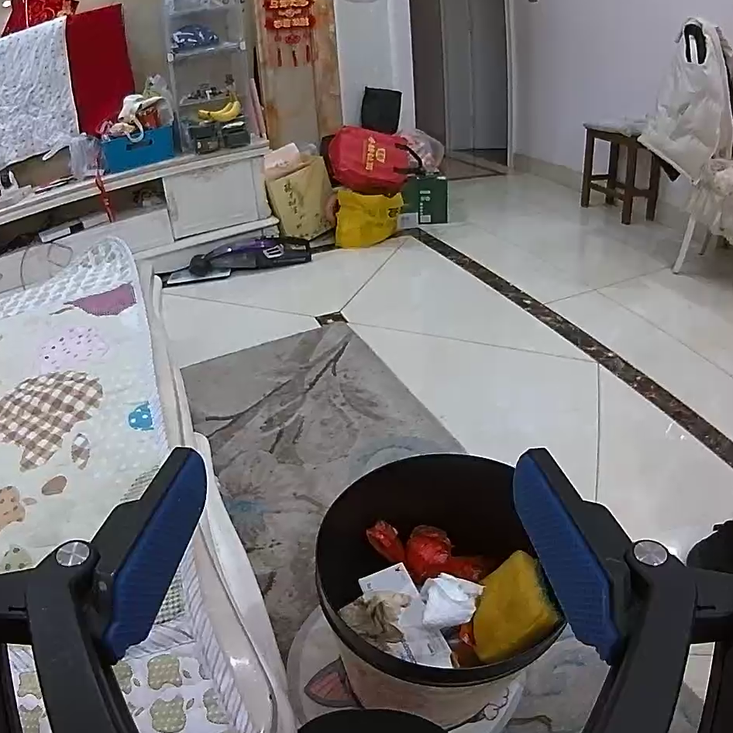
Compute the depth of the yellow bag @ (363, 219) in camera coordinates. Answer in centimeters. It's about 192.2 cm away.
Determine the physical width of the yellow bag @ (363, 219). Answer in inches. Close to 10.1 in.
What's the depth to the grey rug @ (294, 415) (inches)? Maybe 42.9 in.
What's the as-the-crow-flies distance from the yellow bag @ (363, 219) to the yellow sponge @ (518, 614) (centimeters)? Roughly 176.1 cm.
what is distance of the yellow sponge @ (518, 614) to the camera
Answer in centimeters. 29.4 cm.
